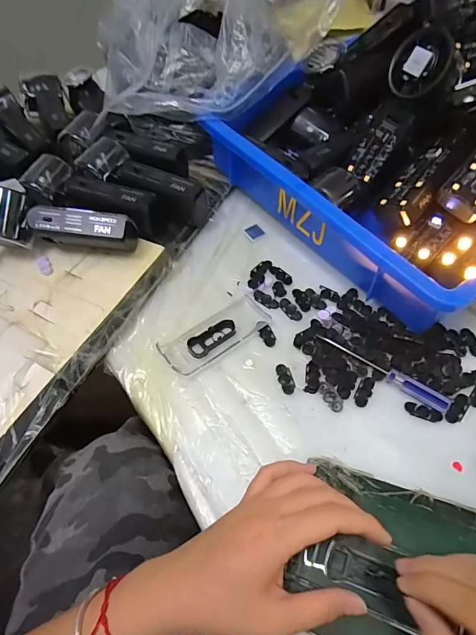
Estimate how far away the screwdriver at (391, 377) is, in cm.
34.5
